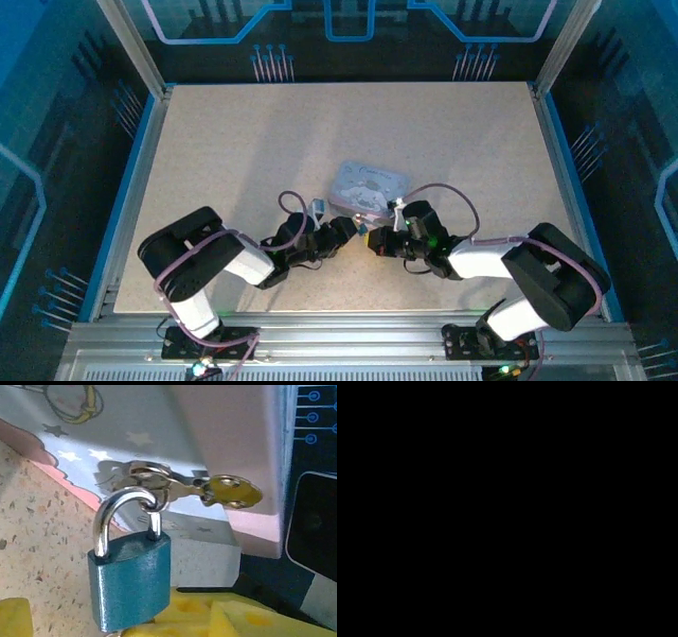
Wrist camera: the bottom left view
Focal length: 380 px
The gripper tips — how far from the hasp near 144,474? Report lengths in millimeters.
approximately 38 mm
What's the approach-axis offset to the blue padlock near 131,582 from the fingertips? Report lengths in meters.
approximately 0.013 m
